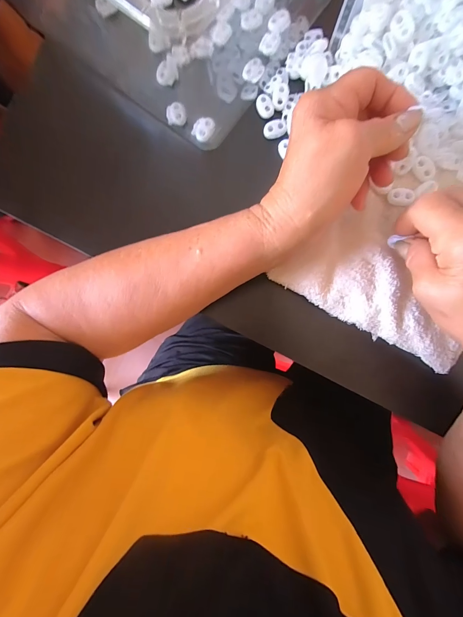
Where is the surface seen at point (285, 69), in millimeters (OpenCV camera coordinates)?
(53, -237, 273)

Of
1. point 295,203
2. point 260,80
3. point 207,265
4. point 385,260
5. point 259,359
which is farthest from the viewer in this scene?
point 259,359

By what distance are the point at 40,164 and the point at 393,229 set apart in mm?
367

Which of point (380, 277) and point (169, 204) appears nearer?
point (380, 277)

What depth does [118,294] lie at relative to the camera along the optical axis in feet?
0.696

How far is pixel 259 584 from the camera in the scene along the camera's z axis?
0.480ft

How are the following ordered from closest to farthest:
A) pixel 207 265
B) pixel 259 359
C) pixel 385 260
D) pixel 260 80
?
1. pixel 207 265
2. pixel 385 260
3. pixel 260 80
4. pixel 259 359

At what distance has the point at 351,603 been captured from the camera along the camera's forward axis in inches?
5.88

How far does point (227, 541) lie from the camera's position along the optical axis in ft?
0.513

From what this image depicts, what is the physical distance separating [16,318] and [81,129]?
223mm

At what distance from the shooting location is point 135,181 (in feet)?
1.036

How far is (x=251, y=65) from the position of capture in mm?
269

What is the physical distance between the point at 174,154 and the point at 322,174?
196mm

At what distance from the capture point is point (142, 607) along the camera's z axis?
0.398 feet

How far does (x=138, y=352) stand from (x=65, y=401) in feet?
1.919

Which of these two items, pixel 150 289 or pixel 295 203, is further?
pixel 150 289

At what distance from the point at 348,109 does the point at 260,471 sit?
0.253 meters

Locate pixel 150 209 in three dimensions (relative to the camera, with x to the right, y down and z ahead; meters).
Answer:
(-0.096, -0.117, 0.326)

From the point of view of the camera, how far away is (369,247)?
246 mm

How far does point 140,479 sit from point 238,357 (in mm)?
264

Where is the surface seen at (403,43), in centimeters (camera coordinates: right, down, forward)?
(14.5, -22.5, 23.3)

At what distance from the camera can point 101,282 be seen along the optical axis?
214mm

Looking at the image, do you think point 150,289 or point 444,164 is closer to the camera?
point 150,289
